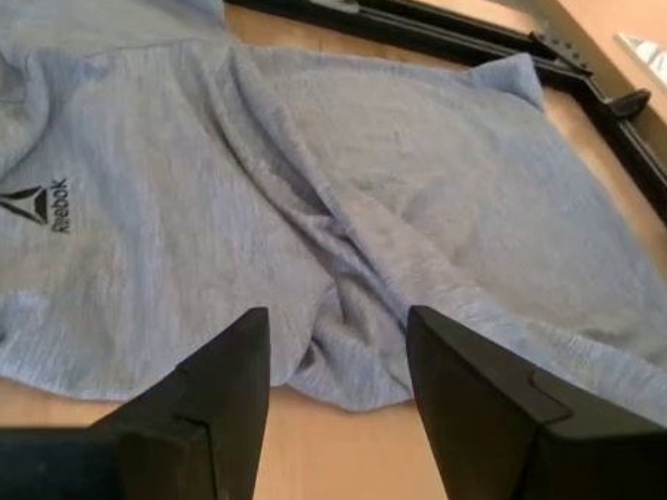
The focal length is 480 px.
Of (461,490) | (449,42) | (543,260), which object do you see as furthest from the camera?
(449,42)

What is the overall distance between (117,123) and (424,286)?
18.8 cm

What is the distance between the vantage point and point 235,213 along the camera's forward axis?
257 mm

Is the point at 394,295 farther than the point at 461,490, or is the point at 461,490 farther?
the point at 394,295

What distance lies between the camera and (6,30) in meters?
0.258

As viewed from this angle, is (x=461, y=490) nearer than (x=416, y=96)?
Yes

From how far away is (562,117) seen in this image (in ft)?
1.730

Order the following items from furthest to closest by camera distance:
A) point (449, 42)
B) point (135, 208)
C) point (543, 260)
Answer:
point (449, 42) > point (543, 260) > point (135, 208)

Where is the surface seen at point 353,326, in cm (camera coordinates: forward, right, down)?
(24.6, 1.0, 3.9)

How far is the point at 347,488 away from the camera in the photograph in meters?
0.205

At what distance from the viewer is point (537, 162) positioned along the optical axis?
0.417 metres

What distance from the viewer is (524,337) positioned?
261 mm

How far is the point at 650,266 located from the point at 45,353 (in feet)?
1.300

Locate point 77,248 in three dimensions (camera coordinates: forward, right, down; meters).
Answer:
(0.211, -0.118, -0.001)

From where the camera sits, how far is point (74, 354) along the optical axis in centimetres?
18.4

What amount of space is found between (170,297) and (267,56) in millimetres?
238

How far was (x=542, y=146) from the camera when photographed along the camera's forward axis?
428mm

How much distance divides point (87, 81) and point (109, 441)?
280mm

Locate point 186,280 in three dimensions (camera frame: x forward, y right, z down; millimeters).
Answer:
(223, -70, 15)

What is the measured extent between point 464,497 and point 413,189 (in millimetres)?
273

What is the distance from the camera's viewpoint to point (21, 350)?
17.5 centimetres

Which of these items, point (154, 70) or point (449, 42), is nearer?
point (154, 70)

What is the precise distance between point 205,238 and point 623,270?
0.988ft
